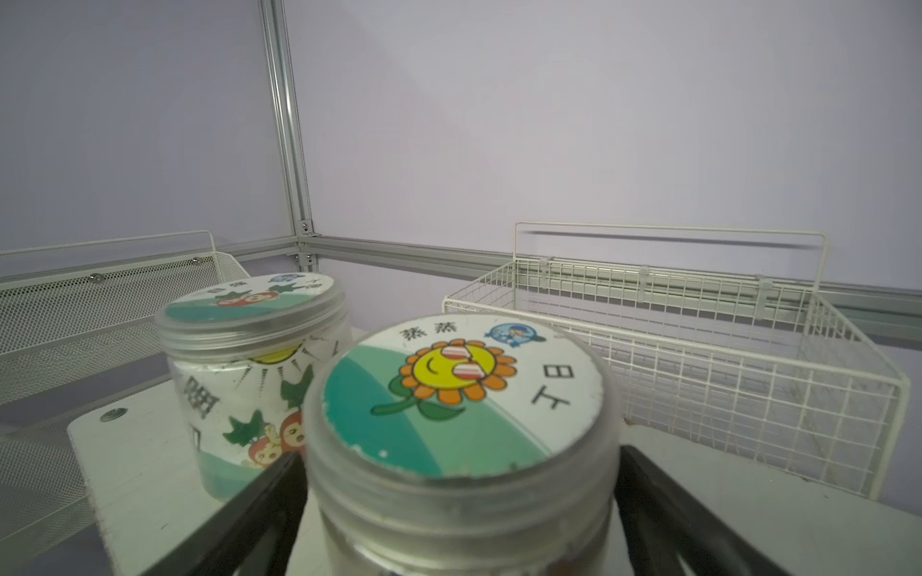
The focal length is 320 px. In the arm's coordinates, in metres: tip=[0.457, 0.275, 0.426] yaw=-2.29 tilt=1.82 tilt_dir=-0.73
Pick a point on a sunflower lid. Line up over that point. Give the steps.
Sunflower lid: at (459, 394)
Where the gripper would land: (457, 465)
Error right in the image ~ 0.001 m
Error up in the image ~ -0.009 m (as if seen from straight overhead; perspective puts the point's pixel above the landing spot)
Image right, in the arm's axes = (cos(yaw), sin(yaw)) = (cos(-2.29), sin(-2.29)) = (-0.659, -0.752)
Image up, in the arm's axes = (-sin(yaw), cos(yaw)) = (0.752, -0.659)
Move = error right * image right + error up * image up = 0.001 * (-0.659, -0.752) + (-0.009) * (0.752, -0.659) = (-0.007, 0.005) m
Goal = tip + move = (0.457, 0.275) + (-0.007, 0.005) = (0.450, 0.280) m
Distance to move = sqrt((-0.007)**2 + 0.005**2) = 0.009 m
Already lined up (within 0.02 m)? 0.009 < 0.02, so yes
